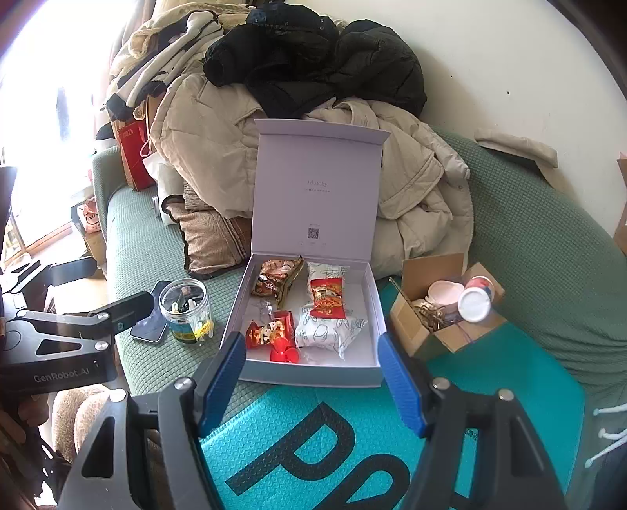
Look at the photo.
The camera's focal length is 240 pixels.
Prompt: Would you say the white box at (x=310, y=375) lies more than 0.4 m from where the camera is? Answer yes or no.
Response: no

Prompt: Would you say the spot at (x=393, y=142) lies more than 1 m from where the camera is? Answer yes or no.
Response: no

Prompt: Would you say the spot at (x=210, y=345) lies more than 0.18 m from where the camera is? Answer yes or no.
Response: yes

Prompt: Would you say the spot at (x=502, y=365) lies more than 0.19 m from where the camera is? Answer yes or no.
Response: yes

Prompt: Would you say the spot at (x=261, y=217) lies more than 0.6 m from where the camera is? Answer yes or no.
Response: no

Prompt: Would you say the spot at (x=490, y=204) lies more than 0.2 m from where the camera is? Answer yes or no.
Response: yes

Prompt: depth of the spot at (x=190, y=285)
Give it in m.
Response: 0.345 m

